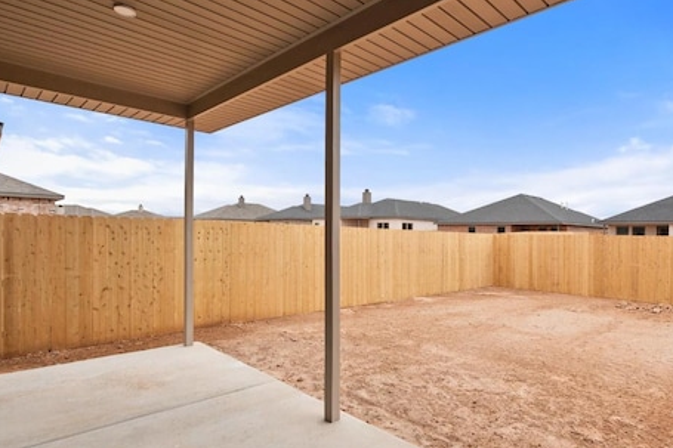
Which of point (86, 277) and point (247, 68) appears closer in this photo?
point (247, 68)

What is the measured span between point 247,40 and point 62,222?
3.72 meters

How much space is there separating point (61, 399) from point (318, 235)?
5.09 metres

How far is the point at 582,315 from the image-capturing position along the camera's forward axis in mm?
7317

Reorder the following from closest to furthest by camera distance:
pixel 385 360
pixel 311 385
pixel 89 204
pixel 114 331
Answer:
1. pixel 311 385
2. pixel 385 360
3. pixel 114 331
4. pixel 89 204

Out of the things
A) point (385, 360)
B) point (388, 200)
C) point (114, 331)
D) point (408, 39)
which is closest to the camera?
point (408, 39)

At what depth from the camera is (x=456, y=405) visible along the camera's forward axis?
3290mm

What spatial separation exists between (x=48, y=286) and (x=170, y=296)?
142cm

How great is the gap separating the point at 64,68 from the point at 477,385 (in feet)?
15.8

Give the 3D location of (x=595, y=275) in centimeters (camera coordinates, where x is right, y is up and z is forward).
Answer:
(697, -140, 968)

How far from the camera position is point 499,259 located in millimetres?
11885

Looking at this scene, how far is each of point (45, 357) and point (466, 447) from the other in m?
4.89

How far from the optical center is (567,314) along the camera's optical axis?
7.46 meters

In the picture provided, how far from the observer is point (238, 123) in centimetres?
490

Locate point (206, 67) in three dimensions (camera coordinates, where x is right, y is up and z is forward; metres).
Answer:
(-1.09, 1.35, 3.65)

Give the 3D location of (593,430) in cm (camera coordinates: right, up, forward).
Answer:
(199, -160, 274)

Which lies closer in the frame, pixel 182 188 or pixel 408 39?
pixel 408 39

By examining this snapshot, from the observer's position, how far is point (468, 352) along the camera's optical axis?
16.2 feet

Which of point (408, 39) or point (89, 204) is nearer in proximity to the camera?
point (408, 39)

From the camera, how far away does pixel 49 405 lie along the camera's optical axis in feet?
10.7

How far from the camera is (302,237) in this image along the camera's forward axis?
771 cm

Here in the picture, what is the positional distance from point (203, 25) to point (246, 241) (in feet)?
14.7

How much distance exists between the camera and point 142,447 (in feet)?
8.34
